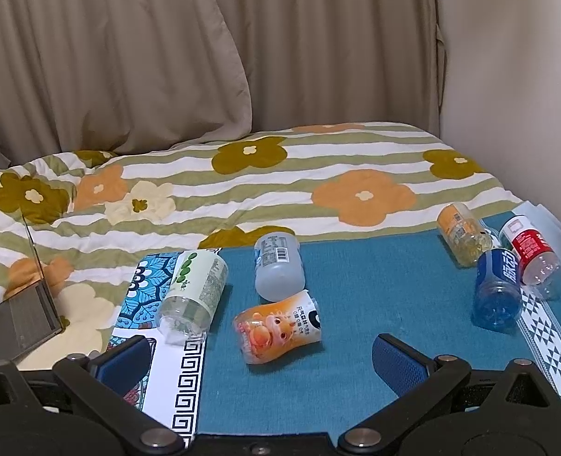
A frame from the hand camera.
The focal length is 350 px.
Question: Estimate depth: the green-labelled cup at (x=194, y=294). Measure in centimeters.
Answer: 37.3 centimeters, roughly.

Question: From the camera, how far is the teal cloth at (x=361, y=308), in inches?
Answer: It's 16.1 inches away.

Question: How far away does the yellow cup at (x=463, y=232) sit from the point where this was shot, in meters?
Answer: I'd say 0.432 meters.

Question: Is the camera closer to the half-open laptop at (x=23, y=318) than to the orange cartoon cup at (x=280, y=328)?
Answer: No.

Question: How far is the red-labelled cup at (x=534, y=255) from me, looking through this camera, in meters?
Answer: The camera is 0.378 meters from the red-labelled cup at (x=534, y=255).

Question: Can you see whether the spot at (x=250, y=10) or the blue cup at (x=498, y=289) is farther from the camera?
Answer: The spot at (x=250, y=10) is deeper.

